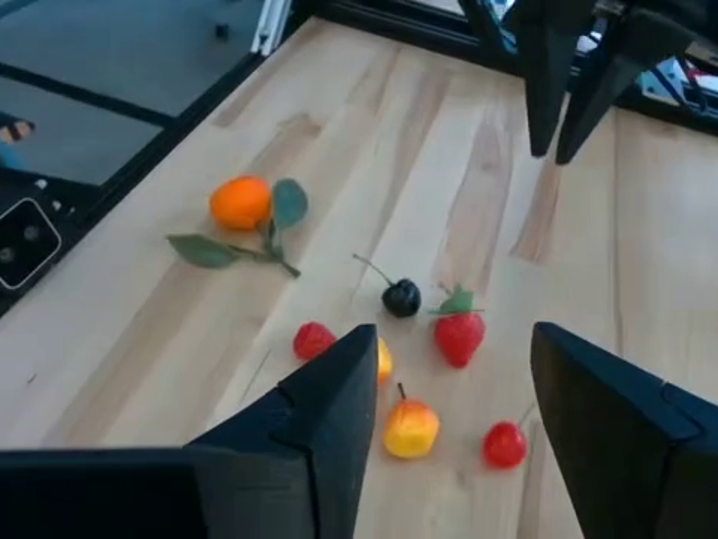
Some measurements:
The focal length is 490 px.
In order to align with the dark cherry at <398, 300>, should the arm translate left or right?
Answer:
Left.
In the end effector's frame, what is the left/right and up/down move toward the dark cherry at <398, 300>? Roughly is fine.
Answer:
Left by 2cm, down by 8cm.
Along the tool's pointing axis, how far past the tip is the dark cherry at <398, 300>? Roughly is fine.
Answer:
20cm.
